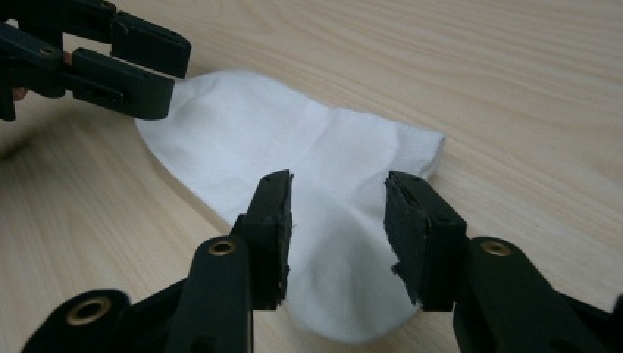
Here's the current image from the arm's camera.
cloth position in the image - (331, 221)
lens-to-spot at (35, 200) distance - 0.185 m
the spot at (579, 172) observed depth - 0.132 m
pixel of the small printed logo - No small printed logo in this image
